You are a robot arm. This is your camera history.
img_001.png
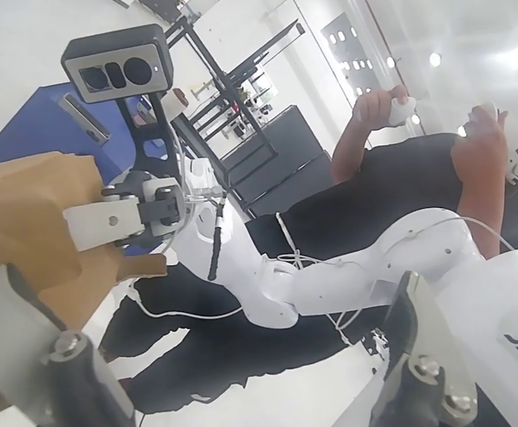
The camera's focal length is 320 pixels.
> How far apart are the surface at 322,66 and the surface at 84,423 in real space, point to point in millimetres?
7455 mm
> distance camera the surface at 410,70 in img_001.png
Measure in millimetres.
6406 mm
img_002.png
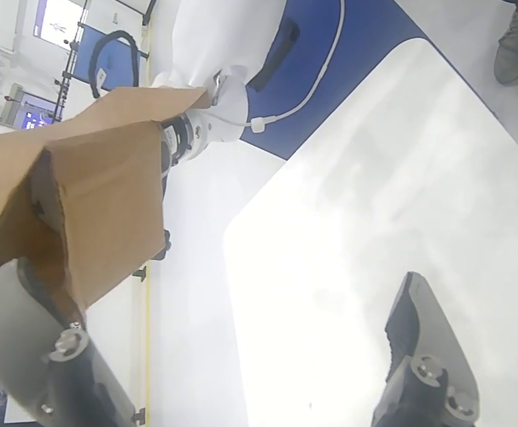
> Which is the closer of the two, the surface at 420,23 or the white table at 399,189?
the white table at 399,189
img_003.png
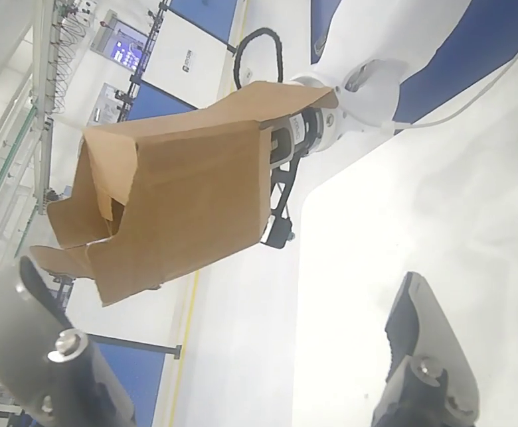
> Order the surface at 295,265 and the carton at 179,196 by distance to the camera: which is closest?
the carton at 179,196
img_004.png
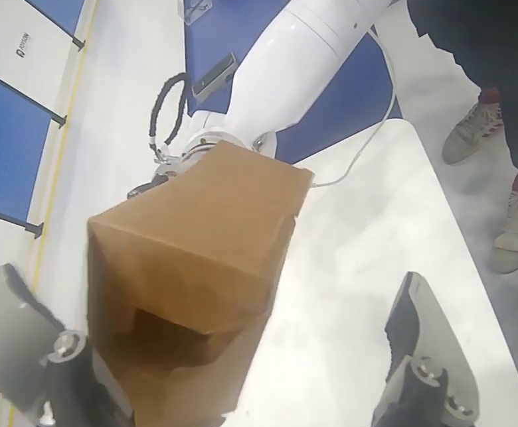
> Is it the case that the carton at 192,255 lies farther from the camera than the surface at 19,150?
no
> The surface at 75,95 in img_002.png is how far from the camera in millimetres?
4305 mm
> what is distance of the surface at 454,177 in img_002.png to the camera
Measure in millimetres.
418 mm
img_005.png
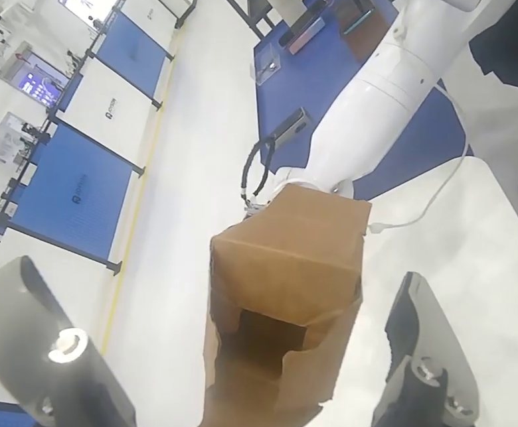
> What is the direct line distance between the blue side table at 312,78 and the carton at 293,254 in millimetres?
808 mm
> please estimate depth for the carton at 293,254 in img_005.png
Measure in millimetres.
159 mm
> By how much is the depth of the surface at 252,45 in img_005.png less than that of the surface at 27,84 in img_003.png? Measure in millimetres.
1882 mm
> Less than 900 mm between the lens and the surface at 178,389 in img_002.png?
no
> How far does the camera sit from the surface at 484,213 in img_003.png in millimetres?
446 mm
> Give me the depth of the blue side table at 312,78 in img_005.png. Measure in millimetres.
871 mm
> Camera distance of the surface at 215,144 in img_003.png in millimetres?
184 mm
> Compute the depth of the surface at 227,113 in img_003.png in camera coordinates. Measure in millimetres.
215 mm
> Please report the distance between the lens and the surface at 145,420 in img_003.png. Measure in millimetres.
2580 mm
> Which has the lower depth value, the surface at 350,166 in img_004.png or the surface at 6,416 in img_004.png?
the surface at 350,166 in img_004.png
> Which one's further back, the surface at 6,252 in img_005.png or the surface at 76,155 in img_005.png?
the surface at 76,155 in img_005.png
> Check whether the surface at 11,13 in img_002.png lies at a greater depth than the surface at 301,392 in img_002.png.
yes
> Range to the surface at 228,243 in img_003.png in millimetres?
209 mm
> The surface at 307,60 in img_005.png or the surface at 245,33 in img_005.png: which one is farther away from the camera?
the surface at 245,33 in img_005.png
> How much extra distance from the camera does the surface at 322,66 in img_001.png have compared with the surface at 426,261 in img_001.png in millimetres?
6400 mm
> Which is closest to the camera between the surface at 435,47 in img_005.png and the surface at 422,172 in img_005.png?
the surface at 435,47 in img_005.png
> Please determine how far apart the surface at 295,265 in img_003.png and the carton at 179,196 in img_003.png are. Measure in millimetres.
1799 mm
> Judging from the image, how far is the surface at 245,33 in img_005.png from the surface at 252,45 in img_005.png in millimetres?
455 mm
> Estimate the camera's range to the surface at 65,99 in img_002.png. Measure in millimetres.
4206 mm
